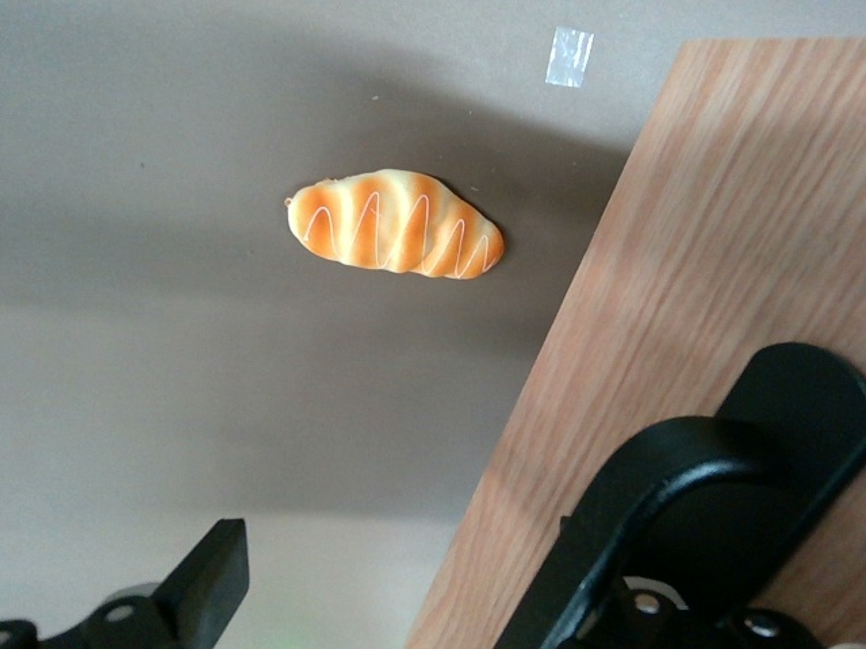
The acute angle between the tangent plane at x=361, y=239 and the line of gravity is 85°.
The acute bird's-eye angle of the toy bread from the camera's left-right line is 14°.
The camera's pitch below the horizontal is 60°.
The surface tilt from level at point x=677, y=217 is 85°.
